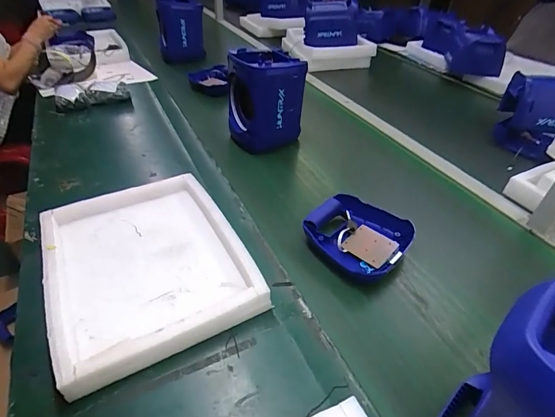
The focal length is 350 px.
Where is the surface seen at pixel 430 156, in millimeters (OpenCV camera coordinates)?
(419, -142, 953)

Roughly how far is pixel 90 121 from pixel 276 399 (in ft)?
3.35

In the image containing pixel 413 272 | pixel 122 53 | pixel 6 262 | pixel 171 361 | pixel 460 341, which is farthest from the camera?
pixel 6 262

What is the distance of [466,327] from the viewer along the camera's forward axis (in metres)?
0.55

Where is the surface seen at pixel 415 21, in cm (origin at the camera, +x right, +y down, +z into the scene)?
(69.5, -93.8, 174.7)

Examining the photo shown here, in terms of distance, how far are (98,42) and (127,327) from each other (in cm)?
157.8

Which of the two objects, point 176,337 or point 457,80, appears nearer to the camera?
point 176,337

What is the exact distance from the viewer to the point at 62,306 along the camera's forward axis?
1.616 ft

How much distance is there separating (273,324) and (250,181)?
626mm

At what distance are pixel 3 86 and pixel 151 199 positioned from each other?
1.06m

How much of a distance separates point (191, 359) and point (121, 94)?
913 millimetres

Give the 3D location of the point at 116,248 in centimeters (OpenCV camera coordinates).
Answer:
(-27.6, 6.9, 59.6)

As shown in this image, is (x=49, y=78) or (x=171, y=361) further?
(x=49, y=78)

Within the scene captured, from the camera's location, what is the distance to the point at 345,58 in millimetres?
1500

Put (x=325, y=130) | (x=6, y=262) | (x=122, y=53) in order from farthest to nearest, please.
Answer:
(x=6, y=262)
(x=122, y=53)
(x=325, y=130)

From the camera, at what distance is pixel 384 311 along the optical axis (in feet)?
1.84

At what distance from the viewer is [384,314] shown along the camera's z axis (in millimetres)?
558

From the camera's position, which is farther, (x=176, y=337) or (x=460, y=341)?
(x=460, y=341)

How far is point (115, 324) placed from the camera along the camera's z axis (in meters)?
0.49

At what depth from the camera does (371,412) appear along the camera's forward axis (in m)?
0.43

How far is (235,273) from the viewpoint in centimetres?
55.5

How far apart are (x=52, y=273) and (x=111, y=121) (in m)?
0.70

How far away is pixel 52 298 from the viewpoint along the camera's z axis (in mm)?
495
